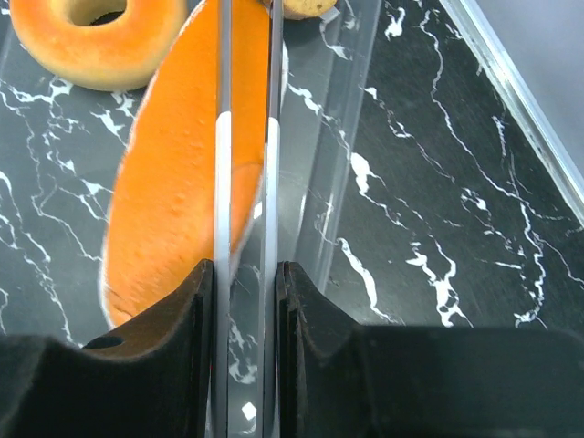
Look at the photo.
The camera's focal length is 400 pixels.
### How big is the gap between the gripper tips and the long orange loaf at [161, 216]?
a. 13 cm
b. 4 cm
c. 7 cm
c

